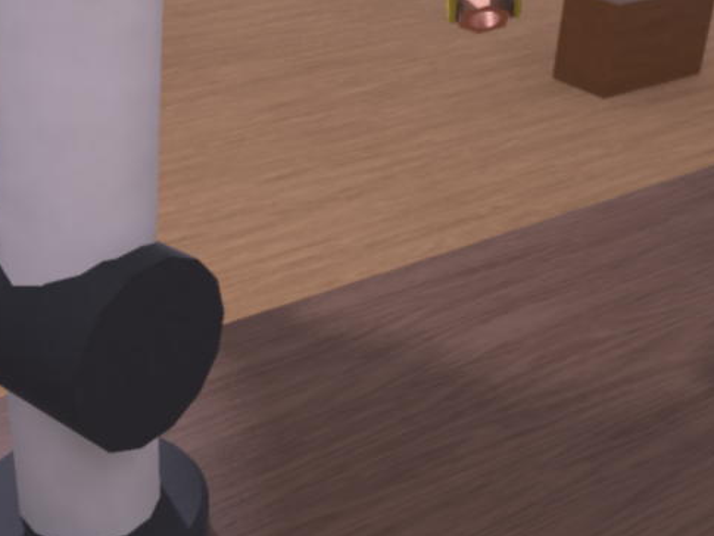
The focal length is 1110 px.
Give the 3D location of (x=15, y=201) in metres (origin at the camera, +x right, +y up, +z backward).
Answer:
(-0.147, 0.029, -0.466)

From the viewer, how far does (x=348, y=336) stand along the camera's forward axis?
2.606 ft

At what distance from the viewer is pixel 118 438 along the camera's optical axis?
500mm

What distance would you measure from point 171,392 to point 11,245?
4.11 inches

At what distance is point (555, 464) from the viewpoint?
68.7 cm

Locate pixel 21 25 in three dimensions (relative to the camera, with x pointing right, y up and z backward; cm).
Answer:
(-13.4, 9.7, -43.0)

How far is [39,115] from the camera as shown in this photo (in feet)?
1.454

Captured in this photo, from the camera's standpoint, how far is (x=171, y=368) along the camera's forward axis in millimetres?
516

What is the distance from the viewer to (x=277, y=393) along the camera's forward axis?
0.729 m

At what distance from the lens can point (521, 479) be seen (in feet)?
2.208

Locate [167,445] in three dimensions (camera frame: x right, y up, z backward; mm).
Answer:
(-107, -100, -621)

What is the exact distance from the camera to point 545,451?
0.697 metres

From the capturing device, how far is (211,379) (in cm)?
73.8
